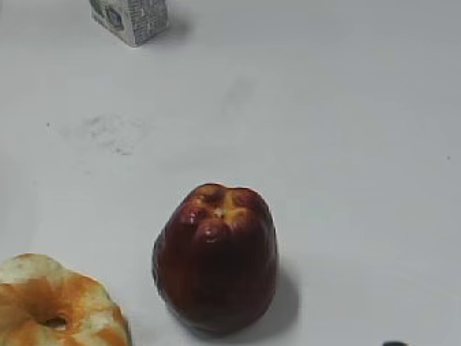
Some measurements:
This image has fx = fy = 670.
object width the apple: 3 in.
